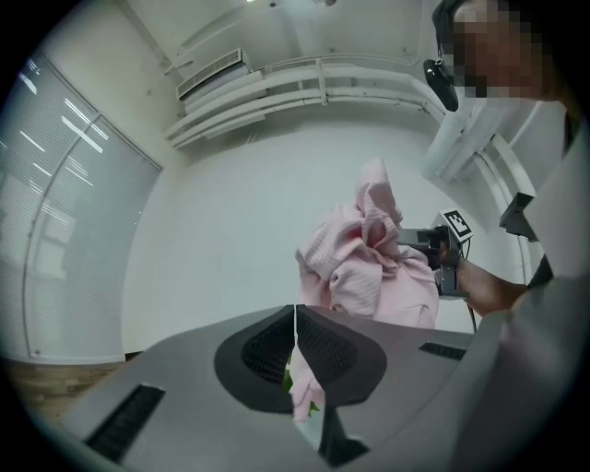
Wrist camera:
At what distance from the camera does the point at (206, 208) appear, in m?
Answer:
1.221
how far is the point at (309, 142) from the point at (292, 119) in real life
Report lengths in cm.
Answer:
60.8
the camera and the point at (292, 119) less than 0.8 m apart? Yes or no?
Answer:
no
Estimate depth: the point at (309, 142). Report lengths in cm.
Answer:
120.7
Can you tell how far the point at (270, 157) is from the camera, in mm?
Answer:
1247
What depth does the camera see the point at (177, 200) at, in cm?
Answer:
142.1
